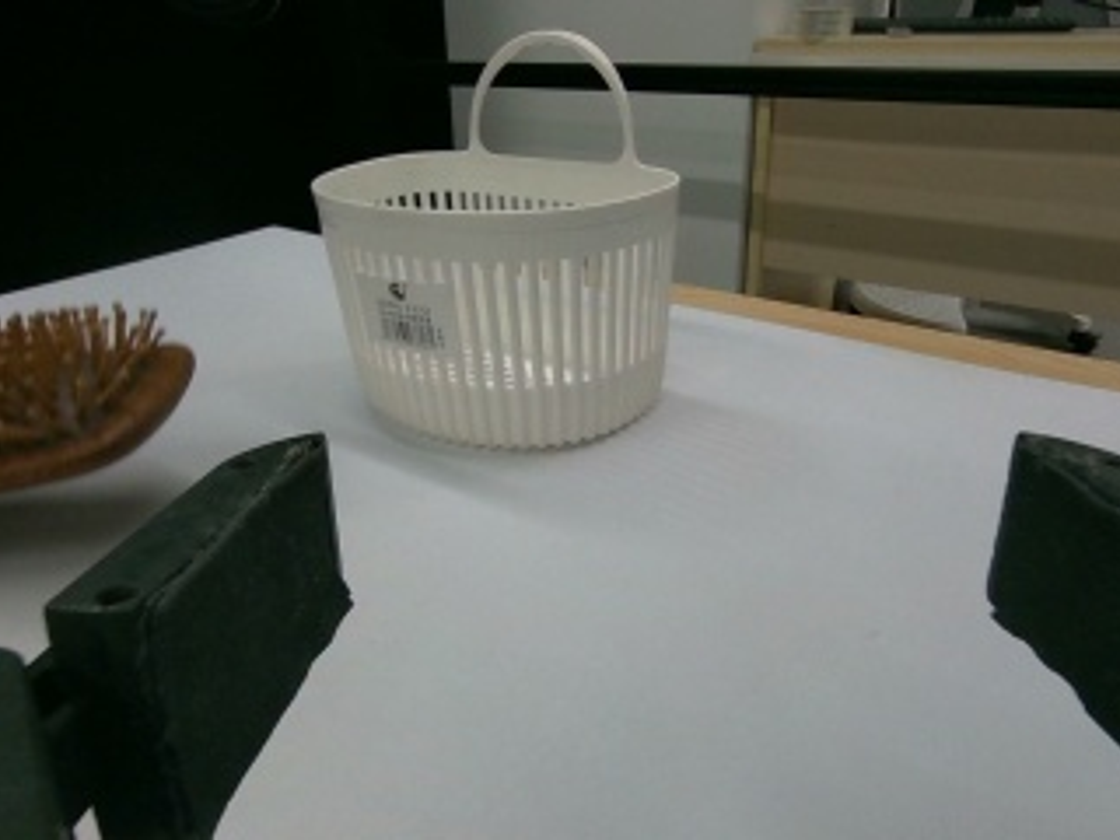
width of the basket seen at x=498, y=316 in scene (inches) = 6.2
